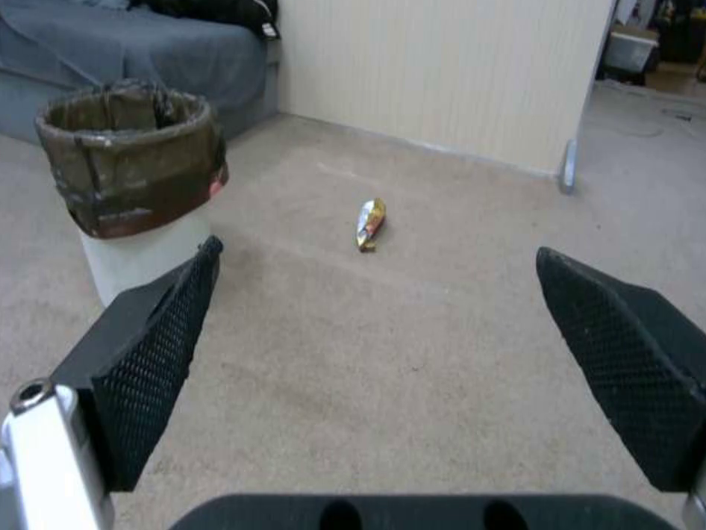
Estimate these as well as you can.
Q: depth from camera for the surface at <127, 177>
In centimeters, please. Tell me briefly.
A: The depth of the surface at <127, 177> is 52.3cm.
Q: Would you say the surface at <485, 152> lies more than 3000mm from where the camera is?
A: nope
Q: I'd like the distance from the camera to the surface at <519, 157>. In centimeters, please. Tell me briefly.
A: Looking through the camera, the surface at <519, 157> is about 138.7cm away.
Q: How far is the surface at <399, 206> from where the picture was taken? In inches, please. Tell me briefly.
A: The estimated depth of the surface at <399, 206> from the camera is 41.6in.
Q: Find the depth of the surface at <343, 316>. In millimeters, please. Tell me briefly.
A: The estimated depth of the surface at <343, 316> from the camera is 682mm.
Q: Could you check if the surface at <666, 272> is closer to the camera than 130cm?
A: yep
